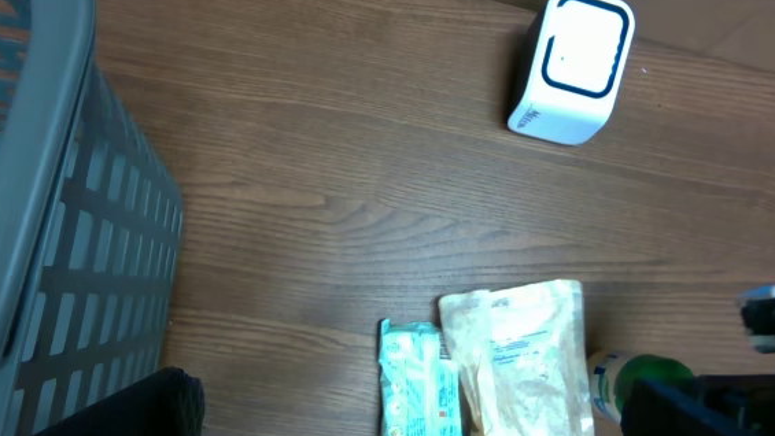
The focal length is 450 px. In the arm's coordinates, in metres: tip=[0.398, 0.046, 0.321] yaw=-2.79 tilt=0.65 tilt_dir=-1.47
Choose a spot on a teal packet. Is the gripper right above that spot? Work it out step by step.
Teal packet: at (421, 435)
Where the gripper would land: (341, 332)
Gap right in the image ≈ 0.070 m
Gap up in the image ≈ -0.087 m
Image right, in the arm's axes = (cos(yaw), sin(yaw)) = (cos(-2.79), sin(-2.79)) = (-0.939, -0.344)
Image up, in the arm's axes = (-sin(yaw), cos(yaw)) = (0.344, -0.939)
Move = gap right × image right + gap up × image up = 0.070 × (-0.939, -0.344) + (-0.087) × (0.344, -0.939) = (-0.096, 0.058) m
New position = tip + move = (0.398, 0.046) + (-0.096, 0.058) = (0.302, 0.104) m
Distance to move = √((-0.096)² + 0.058²) = 0.112 m
Lined up (within 0.02 m)? 0.112 ≥ 0.02, so no
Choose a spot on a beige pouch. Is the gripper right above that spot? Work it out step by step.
Beige pouch: at (515, 327)
Where the gripper would land: (341, 332)
Gap right in the image ≈ 0.162 m
Gap up in the image ≈ 0.007 m
Image right, in the arm's axes = (cos(yaw), sin(yaw)) = (cos(-2.79), sin(-2.79)) = (-0.939, -0.344)
Image up, in the arm's axes = (-sin(yaw), cos(yaw)) = (0.344, -0.939)
Move = gap right × image right + gap up × image up = 0.162 × (-0.939, -0.344) + 0.007 × (0.344, -0.939) = (-0.150, -0.062) m
New position = tip + move = (0.398, 0.046) + (-0.150, -0.062) = (0.248, -0.016) m
Distance to move = √((-0.150)² + (-0.062)²) = 0.162 m
Lined up (within 0.02 m)? 0.162 ≥ 0.02, so no
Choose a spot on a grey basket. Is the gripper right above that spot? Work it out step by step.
Grey basket: at (76, 200)
Where the gripper would land: (341, 332)
Gap right in the image ≈ -0.121 m
Gap up in the image ≈ 0.062 m
Image right, in the arm's axes = (cos(yaw), sin(yaw)) = (cos(-2.79), sin(-2.79)) = (-0.939, -0.344)
Image up, in the arm's axes = (-sin(yaw), cos(yaw)) = (0.344, -0.939)
Move = gap right × image right + gap up × image up = -0.121 × (-0.939, -0.344) + 0.062 × (0.344, -0.939) = (0.135, -0.017) m
New position = tip + move = (0.398, 0.046) + (0.135, -0.017) = (0.533, 0.029) m
Distance to move = √(0.135² + (-0.017)²) = 0.136 m
Lined up (within 0.02 m)? 0.136 ≥ 0.02, so no
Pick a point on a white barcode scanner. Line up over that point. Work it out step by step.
White barcode scanner: at (579, 36)
Where the gripper would land: (341, 332)
Gap right in the image ≈ 0.205 m
Gap up in the image ≈ 0.275 m
Image right, in the arm's axes = (cos(yaw), sin(yaw)) = (cos(-2.79), sin(-2.79)) = (-0.939, -0.344)
Image up, in the arm's axes = (-sin(yaw), cos(yaw)) = (0.344, -0.939)
Move = gap right × image right + gap up × image up = 0.205 × (-0.939, -0.344) + 0.275 × (0.344, -0.939) = (-0.098, -0.329) m
New position = tip + move = (0.398, 0.046) + (-0.098, -0.329) = (0.300, -0.283) m
Distance to move = √((-0.098)² + (-0.329)²) = 0.343 m
Lined up before the move (within 0.02 m)? 0.343 ≥ 0.02, so no
